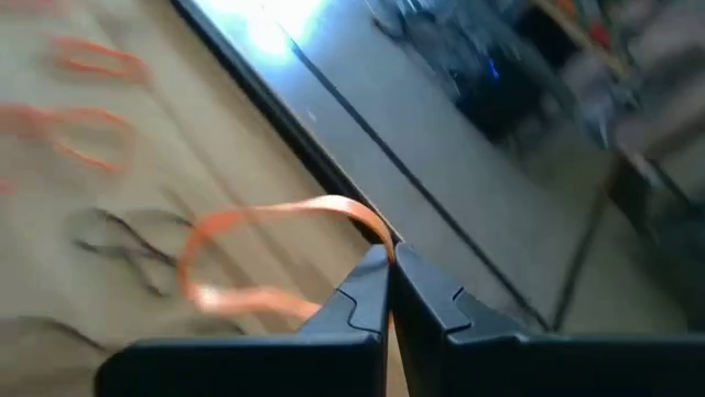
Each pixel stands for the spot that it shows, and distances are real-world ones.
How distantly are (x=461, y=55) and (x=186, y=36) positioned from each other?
2924 mm

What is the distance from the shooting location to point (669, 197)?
2998 millimetres

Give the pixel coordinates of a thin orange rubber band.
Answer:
[270,248]

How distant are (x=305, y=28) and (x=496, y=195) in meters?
1.631

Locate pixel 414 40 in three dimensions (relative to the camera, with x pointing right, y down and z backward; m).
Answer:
(0.479, -1.383, -3.102)

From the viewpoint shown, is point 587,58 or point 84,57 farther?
point 587,58

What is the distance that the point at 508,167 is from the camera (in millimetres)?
2590

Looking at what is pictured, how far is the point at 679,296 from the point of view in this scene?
2.761 metres

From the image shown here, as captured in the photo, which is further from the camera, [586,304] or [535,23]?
[535,23]

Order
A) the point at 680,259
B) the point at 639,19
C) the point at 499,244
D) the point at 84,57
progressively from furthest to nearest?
the point at 680,259, the point at 639,19, the point at 499,244, the point at 84,57

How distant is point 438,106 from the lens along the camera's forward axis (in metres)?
2.581

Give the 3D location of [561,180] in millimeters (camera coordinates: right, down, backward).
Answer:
(1641, -154, -2897)

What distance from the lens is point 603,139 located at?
309.3 centimetres

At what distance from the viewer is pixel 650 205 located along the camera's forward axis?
3.094 m

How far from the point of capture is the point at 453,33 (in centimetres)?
297.0

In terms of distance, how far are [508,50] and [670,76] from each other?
120.4 cm

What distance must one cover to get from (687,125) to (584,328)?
2047 millimetres

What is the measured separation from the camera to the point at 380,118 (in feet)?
6.949
